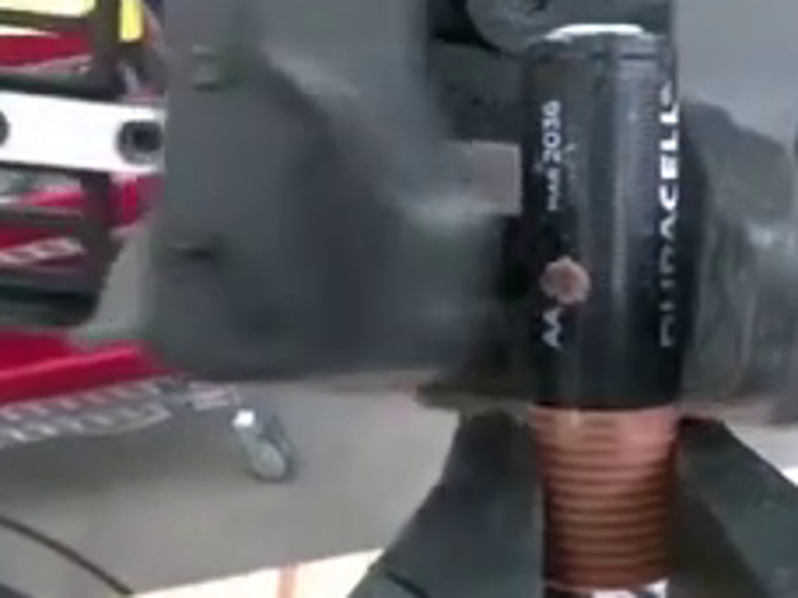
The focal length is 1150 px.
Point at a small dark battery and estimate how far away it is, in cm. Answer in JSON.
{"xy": [600, 183], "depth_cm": 10.4}
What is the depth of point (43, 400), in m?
2.343
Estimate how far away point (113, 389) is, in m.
2.376
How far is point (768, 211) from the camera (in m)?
0.109
